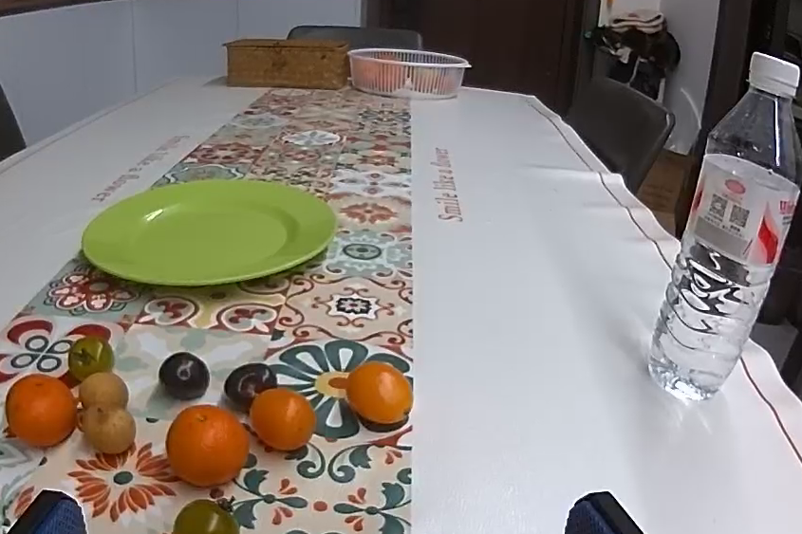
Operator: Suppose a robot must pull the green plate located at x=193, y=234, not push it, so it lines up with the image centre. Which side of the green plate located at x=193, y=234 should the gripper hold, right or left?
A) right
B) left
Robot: A)
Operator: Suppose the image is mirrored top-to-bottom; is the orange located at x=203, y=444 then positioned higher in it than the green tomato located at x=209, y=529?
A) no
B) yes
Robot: A)
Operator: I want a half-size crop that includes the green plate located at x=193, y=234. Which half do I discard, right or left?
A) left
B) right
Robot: B)
